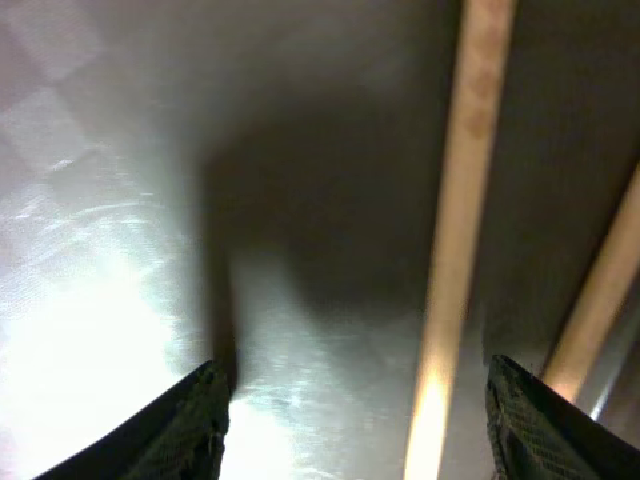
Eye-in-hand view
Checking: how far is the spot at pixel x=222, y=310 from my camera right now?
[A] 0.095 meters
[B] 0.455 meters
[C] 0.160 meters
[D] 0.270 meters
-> [A] 0.095 meters
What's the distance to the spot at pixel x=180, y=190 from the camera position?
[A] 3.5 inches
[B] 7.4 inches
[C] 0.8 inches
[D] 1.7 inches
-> [A] 3.5 inches
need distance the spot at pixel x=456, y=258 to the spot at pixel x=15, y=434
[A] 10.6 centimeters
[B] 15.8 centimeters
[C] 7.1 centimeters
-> [A] 10.6 centimeters
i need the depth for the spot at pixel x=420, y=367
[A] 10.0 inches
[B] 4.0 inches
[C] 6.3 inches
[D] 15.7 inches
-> [B] 4.0 inches
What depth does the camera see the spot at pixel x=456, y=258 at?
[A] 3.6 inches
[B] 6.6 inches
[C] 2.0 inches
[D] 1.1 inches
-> [A] 3.6 inches
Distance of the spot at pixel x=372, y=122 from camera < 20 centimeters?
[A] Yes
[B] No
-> [A] Yes
